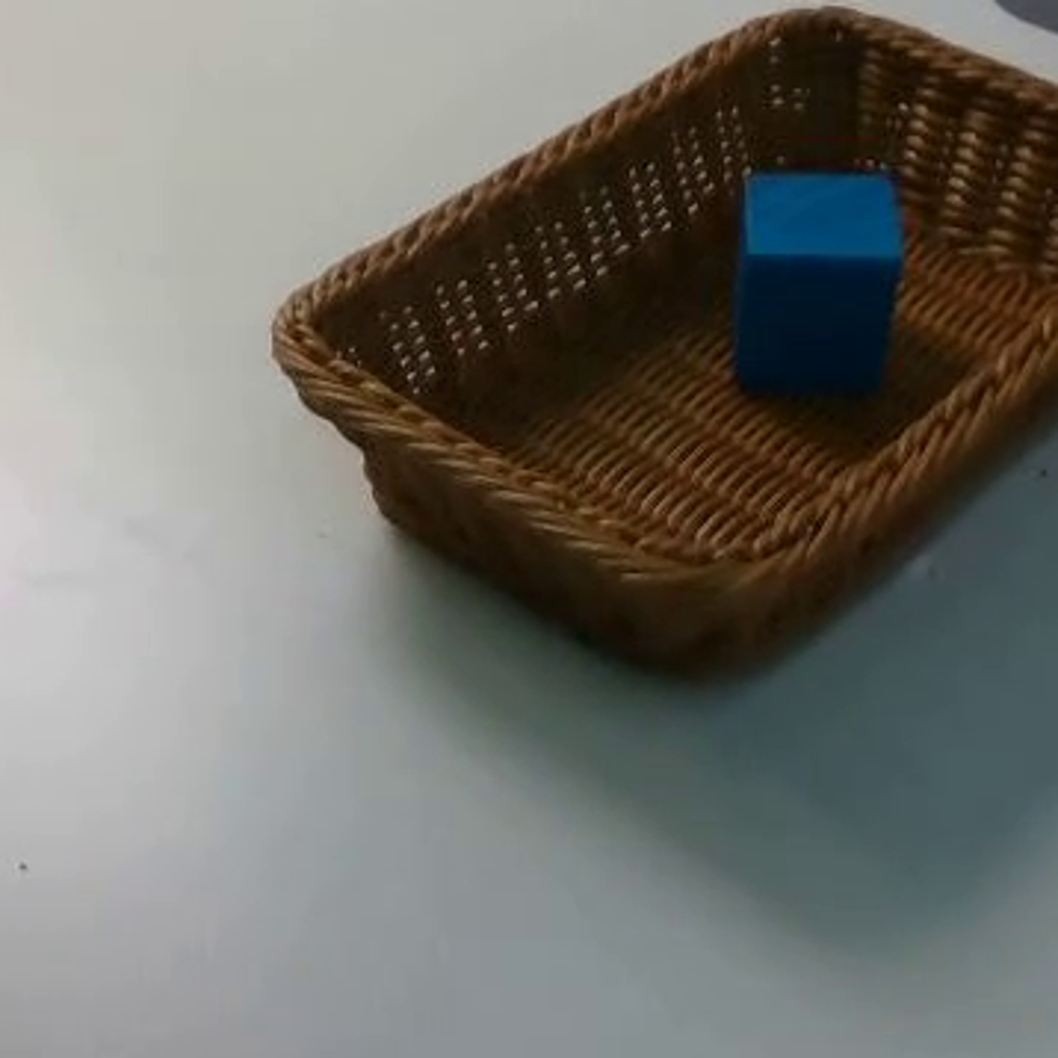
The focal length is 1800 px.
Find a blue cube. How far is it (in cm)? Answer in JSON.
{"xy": [820, 258], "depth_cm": 58.9}
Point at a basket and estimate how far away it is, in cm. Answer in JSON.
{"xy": [518, 356], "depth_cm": 63.7}
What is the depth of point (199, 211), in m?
0.73
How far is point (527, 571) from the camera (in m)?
0.56
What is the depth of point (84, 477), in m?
0.62
